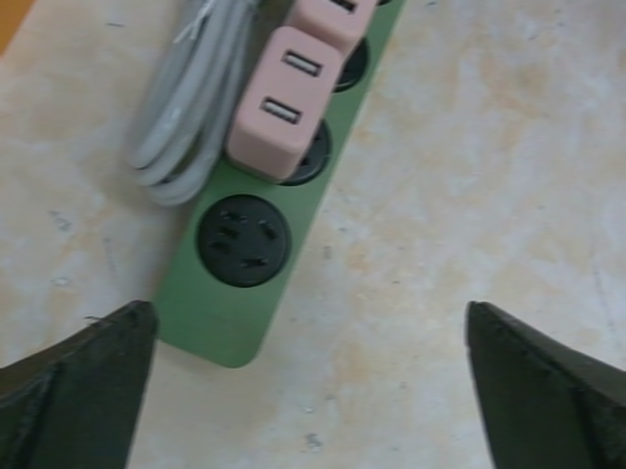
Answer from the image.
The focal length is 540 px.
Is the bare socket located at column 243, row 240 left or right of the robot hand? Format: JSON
{"answer": "left"}
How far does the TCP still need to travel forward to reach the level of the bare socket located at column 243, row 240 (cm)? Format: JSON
{"answer_cm": 5.6}
